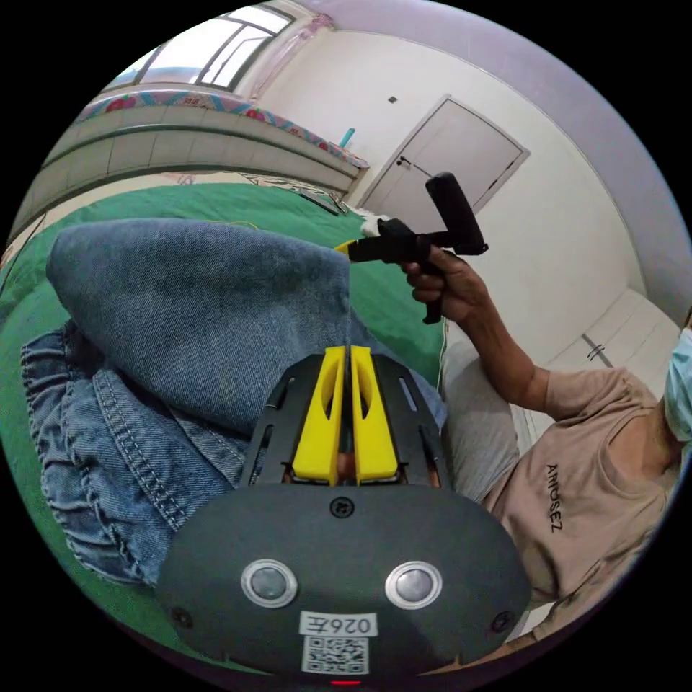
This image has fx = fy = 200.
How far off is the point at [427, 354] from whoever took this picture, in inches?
About 16.1 in.
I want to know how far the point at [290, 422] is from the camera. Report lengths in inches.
About 3.0 in.
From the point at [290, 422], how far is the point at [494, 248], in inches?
About 109.3 in.
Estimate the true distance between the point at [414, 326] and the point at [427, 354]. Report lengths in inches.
About 3.1 in.
